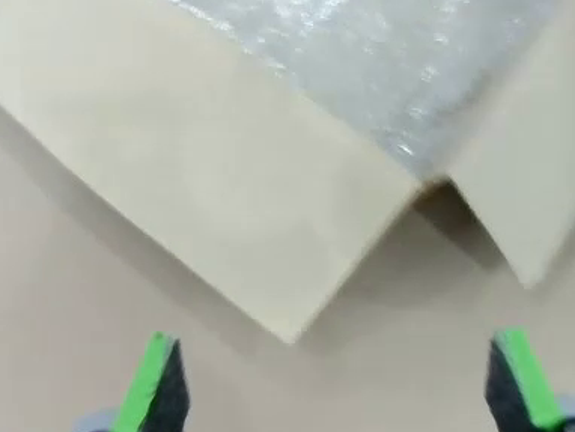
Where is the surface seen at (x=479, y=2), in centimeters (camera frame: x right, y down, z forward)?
(14.6, -16.3, 37.7)

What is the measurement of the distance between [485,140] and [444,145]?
0.041 m

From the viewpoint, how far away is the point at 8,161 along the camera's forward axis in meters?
0.367

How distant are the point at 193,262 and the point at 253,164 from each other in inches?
3.03

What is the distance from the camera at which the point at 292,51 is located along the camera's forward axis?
37.2 centimetres

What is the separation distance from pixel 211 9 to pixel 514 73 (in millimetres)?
219

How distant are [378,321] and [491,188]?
125mm

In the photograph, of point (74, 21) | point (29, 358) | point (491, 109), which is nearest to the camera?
point (491, 109)

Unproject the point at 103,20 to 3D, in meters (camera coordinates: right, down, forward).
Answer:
(-0.110, -0.114, 0.296)

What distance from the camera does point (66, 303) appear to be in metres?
0.353

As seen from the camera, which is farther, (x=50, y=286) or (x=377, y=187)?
(x=50, y=286)

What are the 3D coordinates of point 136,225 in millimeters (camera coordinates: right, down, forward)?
(-95, 6, 335)

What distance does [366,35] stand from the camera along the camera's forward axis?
0.375 metres

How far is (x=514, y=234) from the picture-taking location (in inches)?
11.75

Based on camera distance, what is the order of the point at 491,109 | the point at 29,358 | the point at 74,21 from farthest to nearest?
the point at 29,358 > the point at 74,21 > the point at 491,109

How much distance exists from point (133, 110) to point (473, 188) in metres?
0.197

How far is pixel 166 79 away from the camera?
0.294 metres

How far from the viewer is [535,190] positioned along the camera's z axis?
0.299 metres

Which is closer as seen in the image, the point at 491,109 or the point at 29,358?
the point at 491,109

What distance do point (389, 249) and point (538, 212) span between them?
10.3 centimetres

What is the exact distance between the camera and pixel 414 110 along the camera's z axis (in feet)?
1.192

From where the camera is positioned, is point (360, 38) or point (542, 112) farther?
point (360, 38)

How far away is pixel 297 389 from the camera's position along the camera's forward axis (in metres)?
0.348
